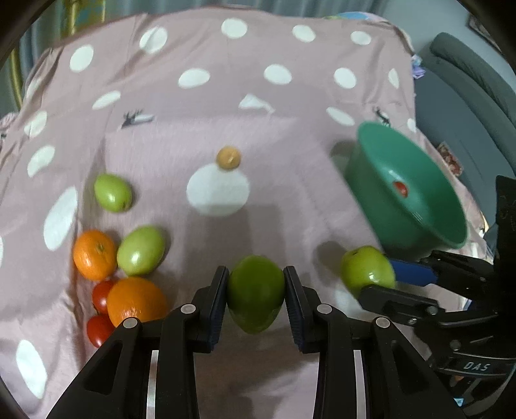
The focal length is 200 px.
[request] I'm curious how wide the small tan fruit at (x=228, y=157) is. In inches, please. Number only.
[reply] 1.1
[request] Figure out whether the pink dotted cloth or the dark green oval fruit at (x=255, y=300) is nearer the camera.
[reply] dark green oval fruit
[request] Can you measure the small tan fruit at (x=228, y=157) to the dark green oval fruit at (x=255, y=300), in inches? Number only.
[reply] 6.4
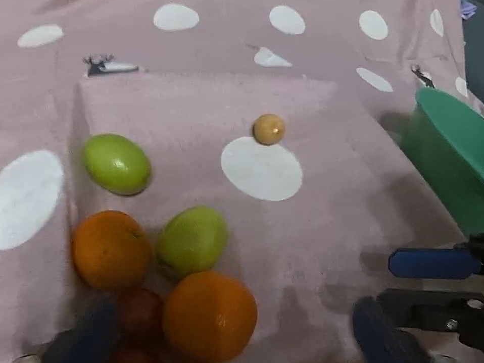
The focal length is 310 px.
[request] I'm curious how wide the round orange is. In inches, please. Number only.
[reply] 1.7
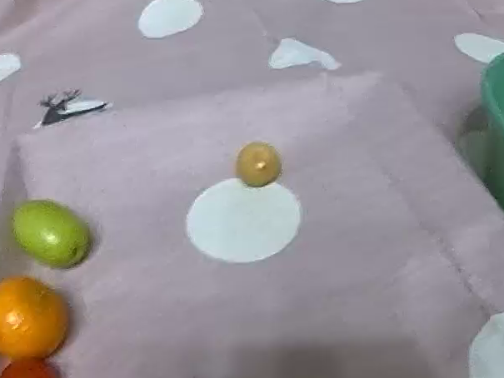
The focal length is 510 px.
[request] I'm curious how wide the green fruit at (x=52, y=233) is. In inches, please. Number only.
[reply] 1.4
